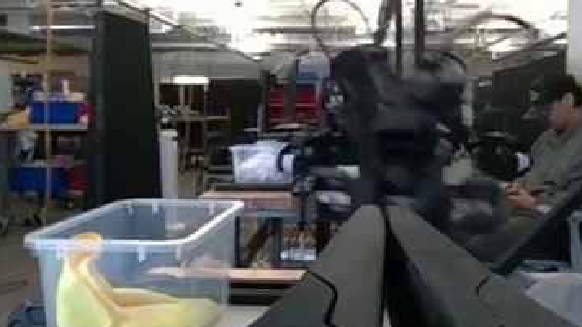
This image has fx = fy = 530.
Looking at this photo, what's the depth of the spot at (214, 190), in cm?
211.9 centimetres

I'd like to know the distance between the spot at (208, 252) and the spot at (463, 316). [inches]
24.6 inches

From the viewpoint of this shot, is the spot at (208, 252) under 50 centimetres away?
no

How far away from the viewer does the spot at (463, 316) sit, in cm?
6.2 centimetres

